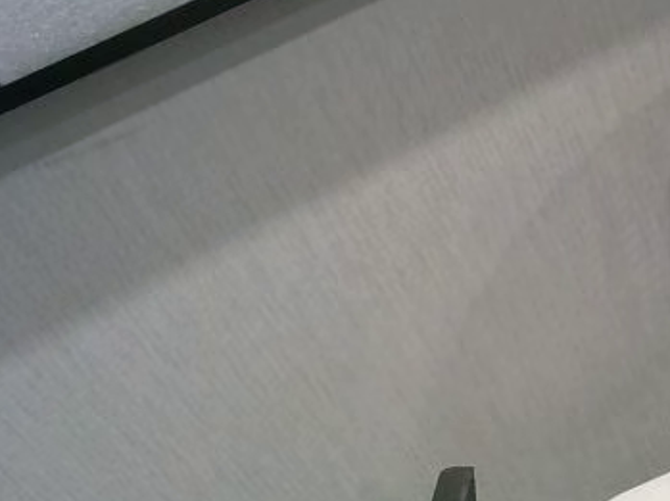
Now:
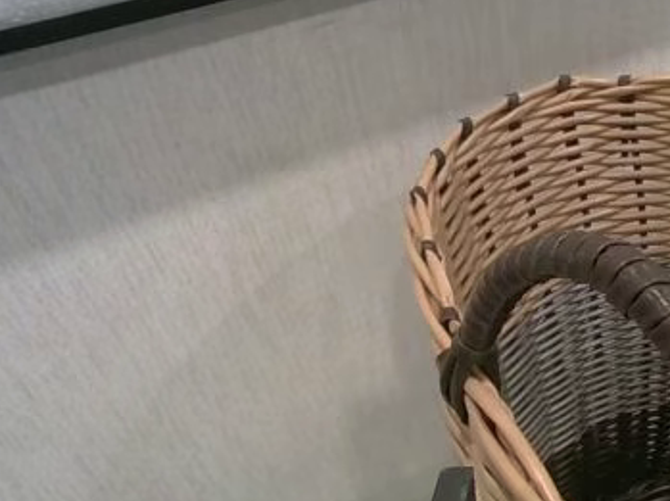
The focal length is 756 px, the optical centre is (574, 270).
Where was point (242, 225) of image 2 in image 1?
[520, 139]
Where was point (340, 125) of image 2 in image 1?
[598, 25]
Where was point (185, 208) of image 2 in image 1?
[469, 124]
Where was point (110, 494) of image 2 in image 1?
[428, 431]
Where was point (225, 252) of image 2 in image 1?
[507, 168]
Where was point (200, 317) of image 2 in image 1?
[491, 239]
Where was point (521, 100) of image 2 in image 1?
out of view
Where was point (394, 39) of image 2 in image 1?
out of view
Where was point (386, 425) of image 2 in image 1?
out of view
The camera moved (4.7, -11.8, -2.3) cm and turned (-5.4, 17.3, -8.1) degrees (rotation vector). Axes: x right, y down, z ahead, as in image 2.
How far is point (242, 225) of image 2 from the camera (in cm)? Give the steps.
Same point in image 1: (520, 139)
Lens distortion: small
With the camera's turn undone = (520, 139) rotated by (5.4, -17.3, 8.1) degrees = (301, 28)
Parallax in y = 28 − 225 = -197 px
Pixels from centre = 28 − 270 = -242 px
Depth = (focal length × move down − pixels from centre × move ahead) ÷ parallax = (756 × (-11.8) − (-242) × (-2.3)) ÷ (-197) = (-8920.8 − 556.6) ÷ (-197) = -9477.4 ÷ (-197) = 48.1 cm
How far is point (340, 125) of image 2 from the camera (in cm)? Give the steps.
Same point in image 1: (598, 25)
Lens distortion: small
With the camera's turn undone = (598, 25) rotated by (5.4, -17.3, 8.1) degrees = (405, -76)
Parallax in y = -76 − 125 = -201 px
Pixels from centre = -76 − 270 = -346 px
Depth = (focal length × move down − pixels from centre × move ahead) ÷ parallax = (756 × (-11.8) − (-346) × (-2.3)) ÷ (-201) = (-8920.8 − 795.8) ÷ (-201) = -9716.6 ÷ (-201) = 48.3 cm
